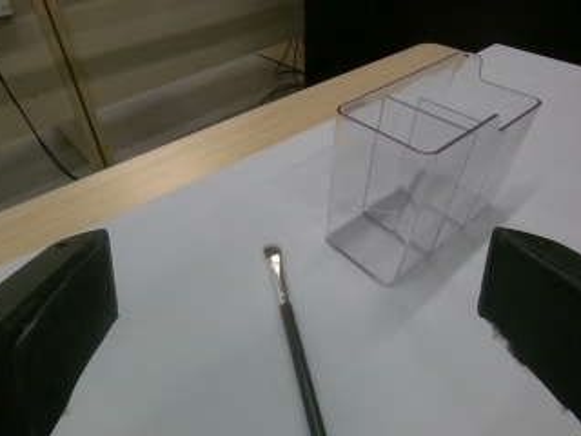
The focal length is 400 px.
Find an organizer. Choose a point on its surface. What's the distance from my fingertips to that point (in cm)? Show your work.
Where the fingertips would meet: pixel (290, 244), depth: about 11.4 cm
Organizer: pixel (425, 171), depth: about 18.7 cm
Forward = object depth - fingertip depth = 18.7 - 11.4 = 7.3 cm
Right of the fingertips: about 7.1 cm
Down from the fingertips: about -3.0 cm
Distance = sqrt(forward^2 + right^2 + down^2) = sqrt(7.3^2 + 7.1^2 + (-3.0)^2) = 10.6 cm
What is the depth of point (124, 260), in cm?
27.3
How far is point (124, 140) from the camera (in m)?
1.51
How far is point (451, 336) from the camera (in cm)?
22.1
